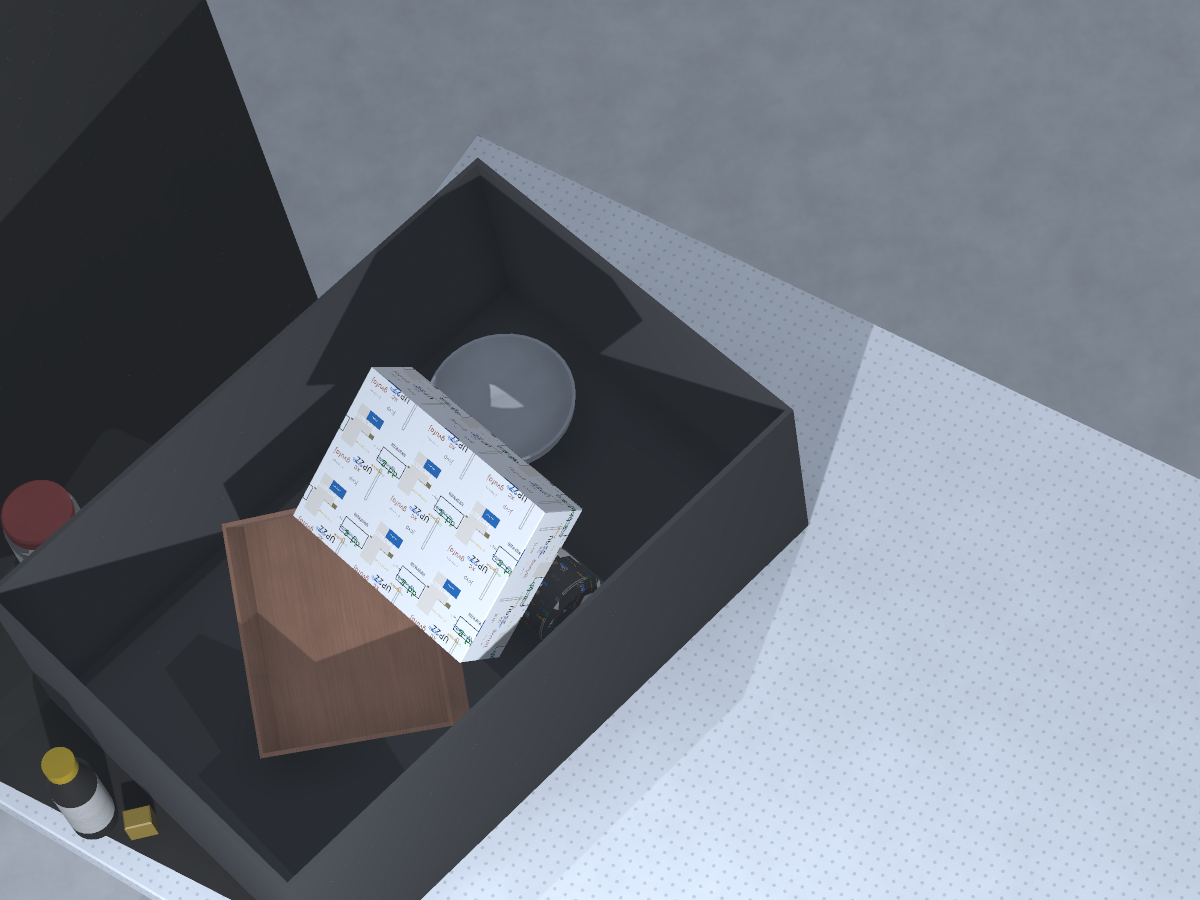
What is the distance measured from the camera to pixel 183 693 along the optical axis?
2.958 m

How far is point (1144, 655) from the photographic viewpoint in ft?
9.408

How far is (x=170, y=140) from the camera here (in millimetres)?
3419

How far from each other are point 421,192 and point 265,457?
1.155 metres

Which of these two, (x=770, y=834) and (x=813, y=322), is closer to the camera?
(x=770, y=834)

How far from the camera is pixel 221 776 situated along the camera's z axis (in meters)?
2.913

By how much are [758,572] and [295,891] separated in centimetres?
56.6

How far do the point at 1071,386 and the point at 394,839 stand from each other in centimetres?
140.7

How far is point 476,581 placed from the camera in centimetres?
270.2

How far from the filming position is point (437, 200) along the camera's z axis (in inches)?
115.18

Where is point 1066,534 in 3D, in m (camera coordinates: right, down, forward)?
(0.427, 0.077, 2.934)

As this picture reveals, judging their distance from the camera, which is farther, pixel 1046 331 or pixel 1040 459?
pixel 1046 331

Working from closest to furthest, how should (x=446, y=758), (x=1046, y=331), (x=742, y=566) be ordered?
(x=446, y=758)
(x=742, y=566)
(x=1046, y=331)

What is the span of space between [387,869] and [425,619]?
217 mm

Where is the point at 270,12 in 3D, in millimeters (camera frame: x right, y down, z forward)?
(-437, -580, 4249)

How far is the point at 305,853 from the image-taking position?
112.90 inches

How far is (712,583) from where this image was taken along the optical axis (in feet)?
9.461

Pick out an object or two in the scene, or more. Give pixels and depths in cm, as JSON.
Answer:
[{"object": "box", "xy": [436, 513], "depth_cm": 272.4}, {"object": "bottle", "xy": [79, 794], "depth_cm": 282.2}]
